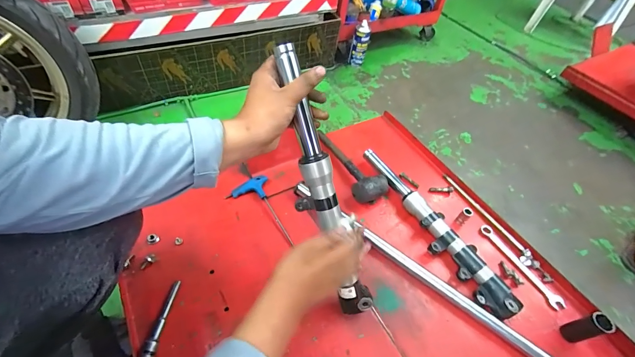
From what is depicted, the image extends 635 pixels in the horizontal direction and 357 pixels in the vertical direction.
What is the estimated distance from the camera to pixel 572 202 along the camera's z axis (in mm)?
965

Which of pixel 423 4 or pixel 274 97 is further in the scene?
pixel 423 4

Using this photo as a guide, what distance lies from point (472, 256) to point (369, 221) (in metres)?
0.215

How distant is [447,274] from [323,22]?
959 mm

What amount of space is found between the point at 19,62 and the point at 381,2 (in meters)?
1.277

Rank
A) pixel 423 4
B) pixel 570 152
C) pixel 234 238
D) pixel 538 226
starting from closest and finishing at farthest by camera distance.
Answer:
pixel 234 238
pixel 538 226
pixel 570 152
pixel 423 4

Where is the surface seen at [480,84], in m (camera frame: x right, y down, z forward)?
(0.733, -0.424, 1.381)

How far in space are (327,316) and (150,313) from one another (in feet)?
0.961

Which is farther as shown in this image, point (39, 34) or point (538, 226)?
point (538, 226)

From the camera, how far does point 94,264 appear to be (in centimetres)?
33.8

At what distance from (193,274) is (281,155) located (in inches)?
12.66

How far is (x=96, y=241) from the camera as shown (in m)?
0.332

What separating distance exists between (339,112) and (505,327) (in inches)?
32.16

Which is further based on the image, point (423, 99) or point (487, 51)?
point (487, 51)

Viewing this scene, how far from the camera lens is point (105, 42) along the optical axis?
0.866 m

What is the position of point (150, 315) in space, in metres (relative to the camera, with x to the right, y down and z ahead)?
(-0.272, 0.223, 0.499)

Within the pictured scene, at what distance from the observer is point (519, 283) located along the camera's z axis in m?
0.595

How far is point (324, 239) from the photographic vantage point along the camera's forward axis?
1.359 ft

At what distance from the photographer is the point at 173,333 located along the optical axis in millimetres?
490

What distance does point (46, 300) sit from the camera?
0.314 m

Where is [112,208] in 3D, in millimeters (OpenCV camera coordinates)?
(-202, 29, 302)

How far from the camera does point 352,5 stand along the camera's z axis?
52.90 inches

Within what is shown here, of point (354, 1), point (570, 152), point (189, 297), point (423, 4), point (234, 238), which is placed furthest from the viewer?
point (423, 4)
